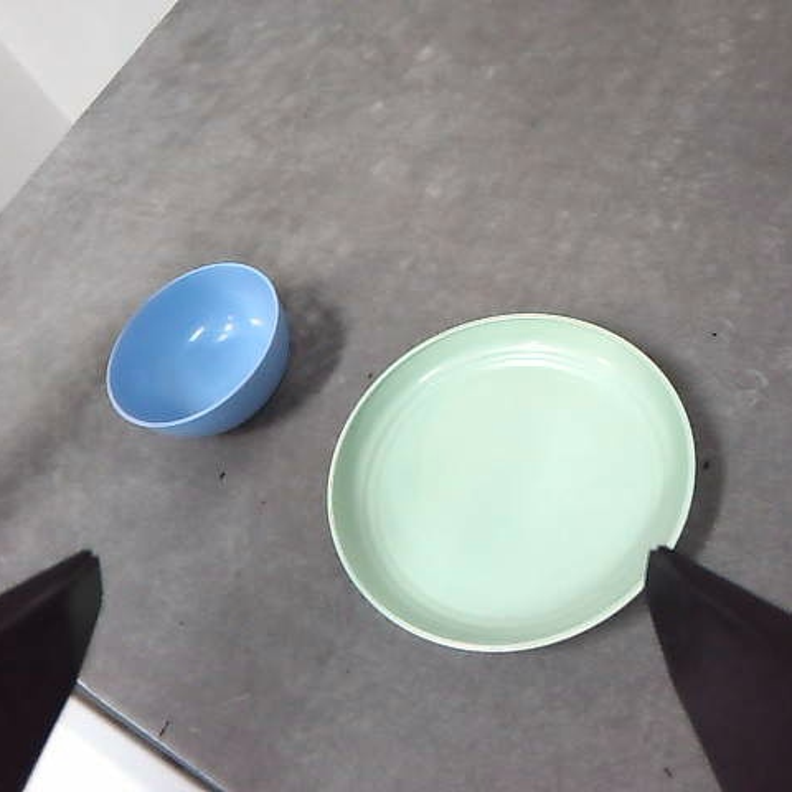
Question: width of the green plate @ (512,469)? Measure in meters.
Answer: 0.195

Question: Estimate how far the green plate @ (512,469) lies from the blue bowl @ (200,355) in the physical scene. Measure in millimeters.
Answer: 261

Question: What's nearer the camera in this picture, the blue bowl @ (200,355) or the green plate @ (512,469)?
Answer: green plate

